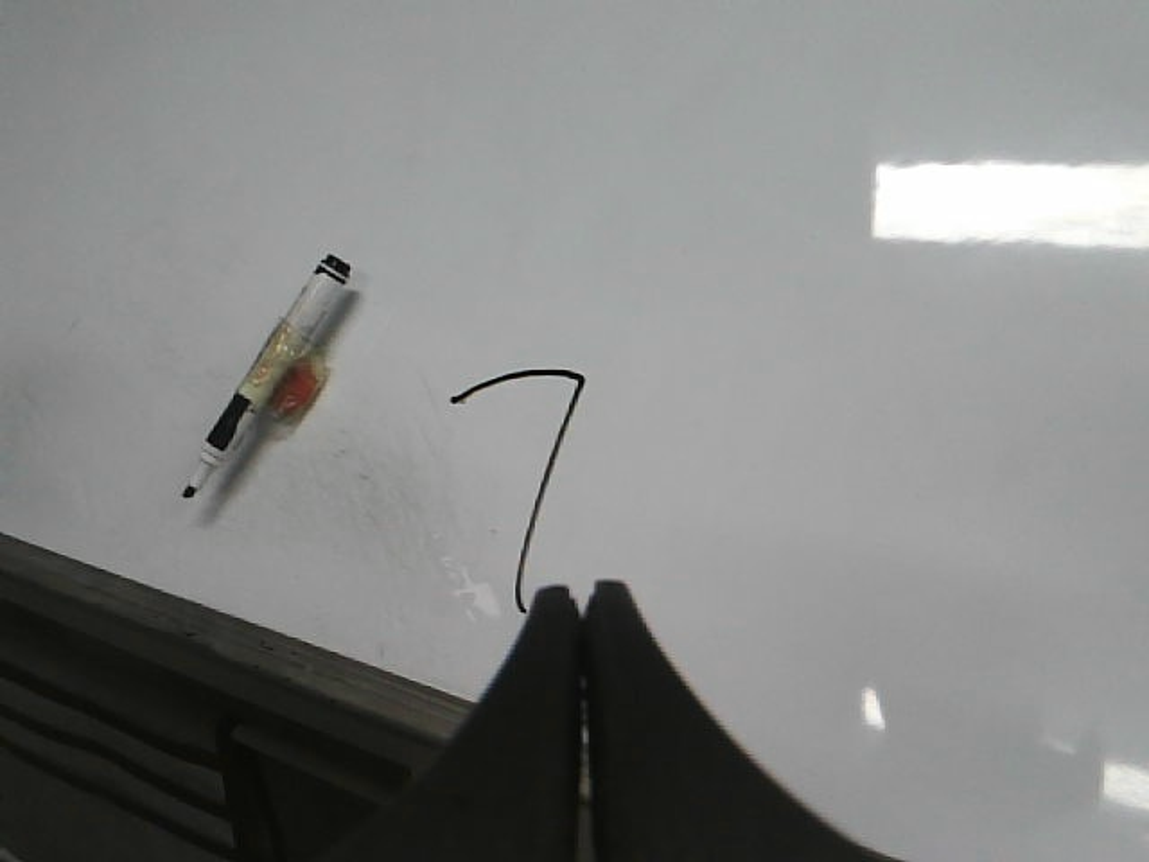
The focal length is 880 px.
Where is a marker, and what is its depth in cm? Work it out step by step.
Location: (320, 295)
Edge pixels: (186, 496), (344, 262)
Size in the image = √((344 - 186)² + (496 - 262)²) = 282 px
Actual size ≈ 13.6 cm
Distance from the camera = focal length · actual size / size in the image = 880 · 13.6 / 282 = 42.4 cm
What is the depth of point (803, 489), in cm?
32.9
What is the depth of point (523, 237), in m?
0.412
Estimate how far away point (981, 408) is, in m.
0.312
